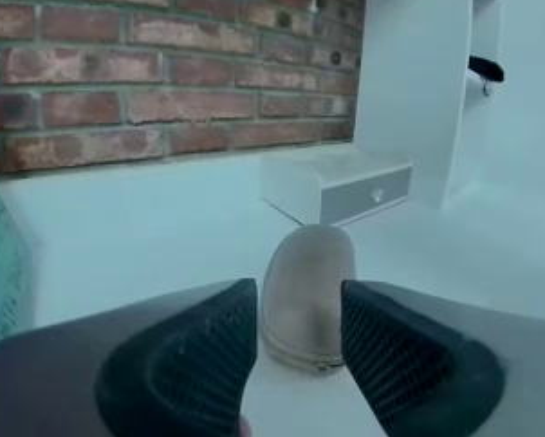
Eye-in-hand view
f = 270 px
1. Let me know whether the spot at pixel [513, 9] is farther from the camera than 35 in.
no
2. How far away does the spot at pixel [262, 139] sit from the point where this was shot in inches?
Looks like 20.9 in.
3. Let me know whether the spot at pixel [307, 62] is farther from the camera than 34 in.
no
4. i need the depth for the spot at pixel [287, 383]
(in inches)
Depth: 7.4 in.
5. depth from camera for the spot at pixel [269, 65]
(in inches)
18.4 in from the camera.
6. What is the depth separation between the spot at pixel [125, 208] and the spot at pixel [203, 83], the farther of the two in inches?
Looks like 2.3 in.
7. dist the spot at pixel [125, 208] to the spot at pixel [269, 65] in inches?
About 14.1 in, straight-line.
8. What is the distance between the spot at pixel [287, 383] and the spot at pixel [307, 62], measured point to point in inches?
roughly 22.1 in
